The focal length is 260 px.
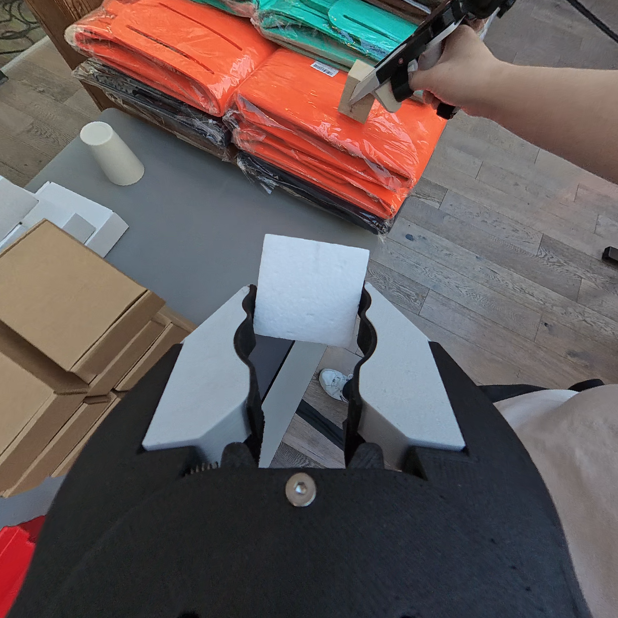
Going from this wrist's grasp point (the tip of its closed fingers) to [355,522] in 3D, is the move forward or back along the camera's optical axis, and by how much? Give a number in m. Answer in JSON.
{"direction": "back", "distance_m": 0.107}

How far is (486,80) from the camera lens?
0.970ft

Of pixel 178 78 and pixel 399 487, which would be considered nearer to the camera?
pixel 399 487

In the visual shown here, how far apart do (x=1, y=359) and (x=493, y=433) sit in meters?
0.384

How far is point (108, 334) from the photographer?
0.263 meters

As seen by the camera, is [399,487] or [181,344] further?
[181,344]

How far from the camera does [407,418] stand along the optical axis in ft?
0.219

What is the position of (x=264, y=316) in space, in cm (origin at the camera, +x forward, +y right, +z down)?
(12.4, -2.2, 0.4)

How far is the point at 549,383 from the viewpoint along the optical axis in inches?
49.75

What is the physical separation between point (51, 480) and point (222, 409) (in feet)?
1.975

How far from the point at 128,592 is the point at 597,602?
0.280m

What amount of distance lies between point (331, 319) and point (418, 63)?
1.332ft

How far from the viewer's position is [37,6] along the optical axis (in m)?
0.783

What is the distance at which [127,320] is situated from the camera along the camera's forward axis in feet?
0.901

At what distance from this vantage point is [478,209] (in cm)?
152.9

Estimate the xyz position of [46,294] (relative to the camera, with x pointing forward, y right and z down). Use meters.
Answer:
(0.267, -0.270, -0.015)

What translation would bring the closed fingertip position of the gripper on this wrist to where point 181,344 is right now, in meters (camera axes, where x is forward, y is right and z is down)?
(-0.061, -0.045, 0.027)

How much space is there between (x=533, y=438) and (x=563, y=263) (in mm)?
1749

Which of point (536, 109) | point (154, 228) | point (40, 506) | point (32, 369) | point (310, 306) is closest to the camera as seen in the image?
point (310, 306)

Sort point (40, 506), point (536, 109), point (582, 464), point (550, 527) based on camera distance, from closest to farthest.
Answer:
point (550, 527) < point (582, 464) < point (536, 109) < point (40, 506)

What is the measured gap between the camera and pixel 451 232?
147.5cm

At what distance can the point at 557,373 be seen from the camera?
1280mm

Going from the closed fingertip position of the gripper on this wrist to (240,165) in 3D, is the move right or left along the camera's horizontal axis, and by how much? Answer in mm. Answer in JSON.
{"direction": "left", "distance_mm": 151}

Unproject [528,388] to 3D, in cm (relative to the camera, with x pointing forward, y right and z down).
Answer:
(45.0, 38.1, 13.7)

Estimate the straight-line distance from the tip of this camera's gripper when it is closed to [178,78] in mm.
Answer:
567

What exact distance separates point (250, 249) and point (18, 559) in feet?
1.984

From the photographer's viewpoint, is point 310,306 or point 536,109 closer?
point 310,306
